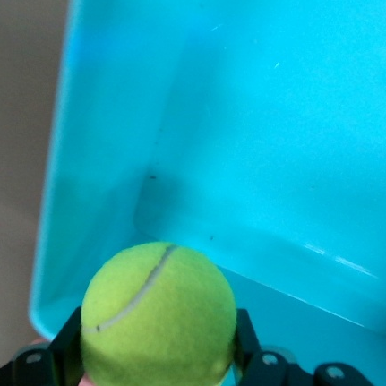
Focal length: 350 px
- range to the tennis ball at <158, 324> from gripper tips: 5 cm
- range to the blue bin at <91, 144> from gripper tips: 9 cm
